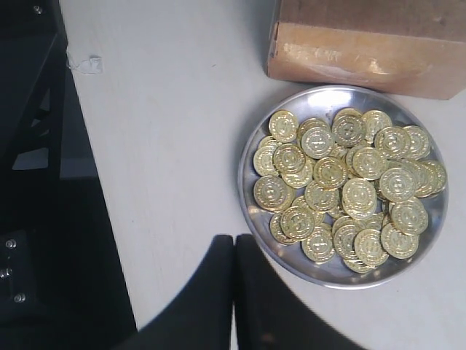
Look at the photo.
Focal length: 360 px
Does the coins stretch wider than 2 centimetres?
Yes.
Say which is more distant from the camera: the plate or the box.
The plate.
